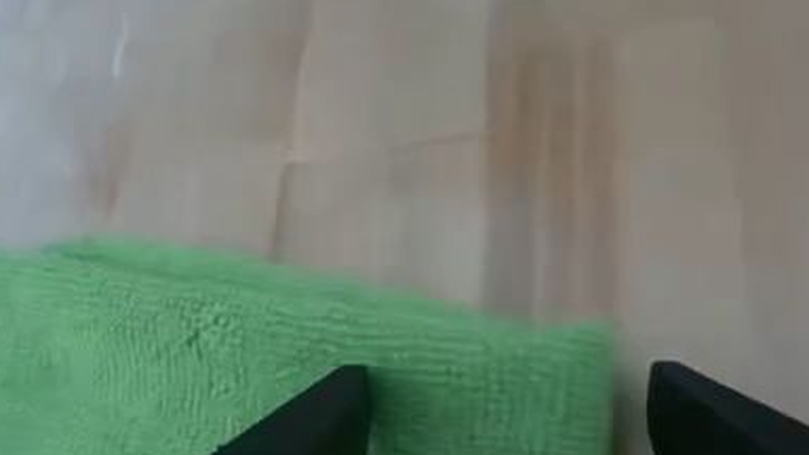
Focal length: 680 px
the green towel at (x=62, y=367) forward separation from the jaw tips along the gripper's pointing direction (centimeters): 3
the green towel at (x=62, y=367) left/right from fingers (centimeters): 9 to the left
